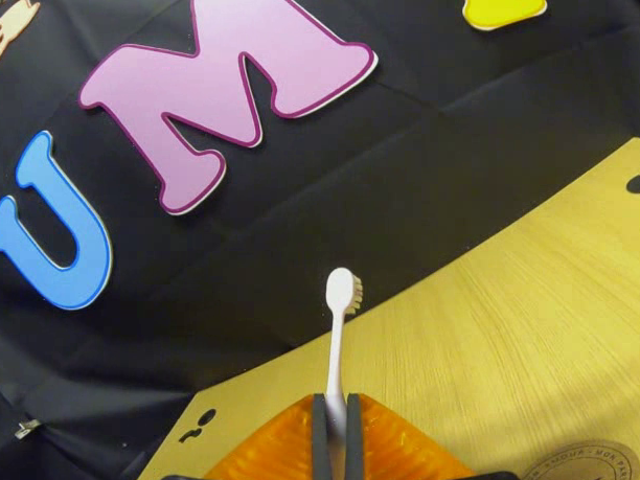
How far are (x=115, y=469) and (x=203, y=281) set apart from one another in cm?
91.2

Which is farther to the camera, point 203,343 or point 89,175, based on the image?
point 203,343

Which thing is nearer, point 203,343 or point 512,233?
point 512,233

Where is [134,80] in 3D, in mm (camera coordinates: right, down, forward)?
(-274, -272, 387)

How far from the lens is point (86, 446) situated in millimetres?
652

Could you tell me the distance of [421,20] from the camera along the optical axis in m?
0.354

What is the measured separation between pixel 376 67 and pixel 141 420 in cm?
102.6

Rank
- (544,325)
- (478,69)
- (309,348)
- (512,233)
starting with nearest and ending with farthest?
(544,325)
(478,69)
(512,233)
(309,348)

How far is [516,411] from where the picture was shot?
0.200 metres

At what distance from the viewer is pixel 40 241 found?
479mm

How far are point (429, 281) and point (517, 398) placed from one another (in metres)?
0.300

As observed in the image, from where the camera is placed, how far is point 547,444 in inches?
5.91

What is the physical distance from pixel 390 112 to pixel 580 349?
388mm

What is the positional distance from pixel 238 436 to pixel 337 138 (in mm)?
504

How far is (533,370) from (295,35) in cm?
51.0

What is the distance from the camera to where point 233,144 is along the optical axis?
1.438ft

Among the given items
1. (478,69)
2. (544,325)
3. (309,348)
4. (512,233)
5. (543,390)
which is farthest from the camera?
(309,348)

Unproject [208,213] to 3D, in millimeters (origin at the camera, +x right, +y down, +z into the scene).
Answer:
(-166, -45, 481)

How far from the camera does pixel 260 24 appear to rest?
36.3cm

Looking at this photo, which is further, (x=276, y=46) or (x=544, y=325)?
(x=276, y=46)

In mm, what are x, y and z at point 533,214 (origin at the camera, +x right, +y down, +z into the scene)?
(330, -47, 441)

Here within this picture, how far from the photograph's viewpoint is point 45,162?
42.5 centimetres

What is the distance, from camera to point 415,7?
34.6cm
